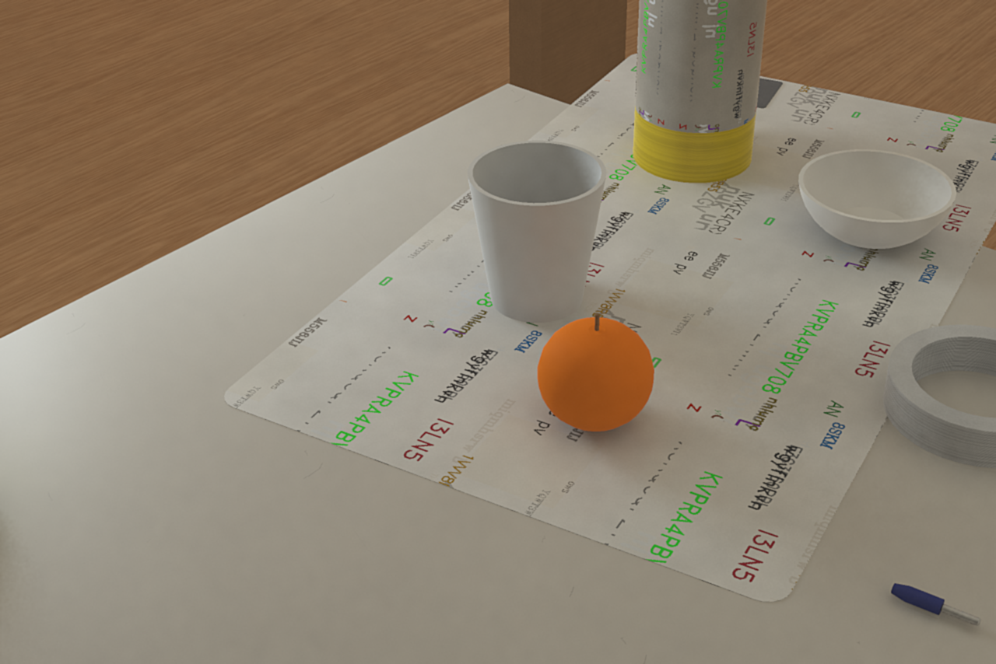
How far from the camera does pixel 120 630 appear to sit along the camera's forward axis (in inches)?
25.76

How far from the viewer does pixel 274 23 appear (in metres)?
2.855

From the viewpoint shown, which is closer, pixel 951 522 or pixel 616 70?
pixel 951 522

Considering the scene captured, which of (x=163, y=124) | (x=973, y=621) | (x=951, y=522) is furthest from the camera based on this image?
(x=163, y=124)

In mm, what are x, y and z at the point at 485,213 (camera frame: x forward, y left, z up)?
(822, 8, 70)

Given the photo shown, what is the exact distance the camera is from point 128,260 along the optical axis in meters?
2.091

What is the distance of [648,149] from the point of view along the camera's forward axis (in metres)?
1.011

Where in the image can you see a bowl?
[875, 197]

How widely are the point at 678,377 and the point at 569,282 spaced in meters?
0.090

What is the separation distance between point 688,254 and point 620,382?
0.699 ft

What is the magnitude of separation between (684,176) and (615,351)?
0.301 m

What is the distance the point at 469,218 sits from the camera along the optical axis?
38.14 inches

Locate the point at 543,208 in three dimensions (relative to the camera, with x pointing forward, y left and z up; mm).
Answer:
(802, -26, 71)

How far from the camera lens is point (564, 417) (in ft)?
2.469

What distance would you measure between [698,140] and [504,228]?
0.230 metres

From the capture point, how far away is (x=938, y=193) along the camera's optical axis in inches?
36.85

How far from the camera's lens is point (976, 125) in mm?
1076

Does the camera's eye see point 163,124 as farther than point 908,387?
Yes
